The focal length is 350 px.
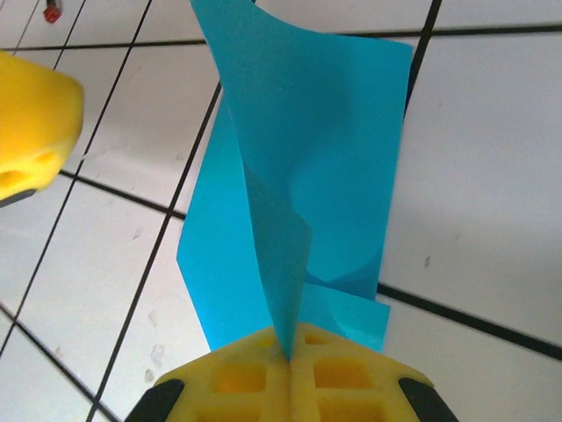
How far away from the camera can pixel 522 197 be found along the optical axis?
0.106 metres

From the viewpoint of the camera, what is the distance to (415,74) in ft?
0.439

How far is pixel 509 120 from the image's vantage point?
0.114 meters

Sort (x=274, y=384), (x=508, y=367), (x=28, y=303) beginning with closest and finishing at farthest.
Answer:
(x=274, y=384), (x=508, y=367), (x=28, y=303)

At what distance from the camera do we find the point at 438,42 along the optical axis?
133 millimetres

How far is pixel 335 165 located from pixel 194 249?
7.5 centimetres

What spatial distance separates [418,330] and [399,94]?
0.086 meters

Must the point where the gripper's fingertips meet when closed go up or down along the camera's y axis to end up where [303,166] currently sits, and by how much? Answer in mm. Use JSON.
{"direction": "up", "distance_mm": 53}

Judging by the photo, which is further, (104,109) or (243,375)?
(104,109)

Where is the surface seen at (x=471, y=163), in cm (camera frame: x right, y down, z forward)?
(6.4, -1.7, 11.6)

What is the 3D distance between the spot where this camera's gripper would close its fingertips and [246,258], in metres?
0.058

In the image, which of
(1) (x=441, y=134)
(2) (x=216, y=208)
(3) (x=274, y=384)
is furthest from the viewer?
(2) (x=216, y=208)

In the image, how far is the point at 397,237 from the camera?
0.121 metres

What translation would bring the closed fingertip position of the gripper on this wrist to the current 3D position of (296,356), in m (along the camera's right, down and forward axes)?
(0.001, -0.005, -0.022)

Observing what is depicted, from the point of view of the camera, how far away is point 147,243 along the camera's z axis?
18.2 cm

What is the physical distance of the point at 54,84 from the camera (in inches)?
3.32

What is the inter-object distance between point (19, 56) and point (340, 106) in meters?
0.360

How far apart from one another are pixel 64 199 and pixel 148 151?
0.080 meters

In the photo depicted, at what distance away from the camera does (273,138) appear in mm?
138

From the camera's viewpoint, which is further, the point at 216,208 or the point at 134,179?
the point at 134,179

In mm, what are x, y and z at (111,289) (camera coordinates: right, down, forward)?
(-91, 40, 185)

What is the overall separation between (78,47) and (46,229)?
157 mm

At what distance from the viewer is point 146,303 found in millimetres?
171

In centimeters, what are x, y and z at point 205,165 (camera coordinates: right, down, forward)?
(-3.8, -2.4, 17.3)

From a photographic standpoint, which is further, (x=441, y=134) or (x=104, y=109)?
(x=104, y=109)

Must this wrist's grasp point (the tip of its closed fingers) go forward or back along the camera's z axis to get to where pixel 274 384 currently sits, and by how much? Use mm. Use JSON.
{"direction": "back", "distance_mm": 31}

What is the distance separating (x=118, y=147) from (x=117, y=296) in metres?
0.094
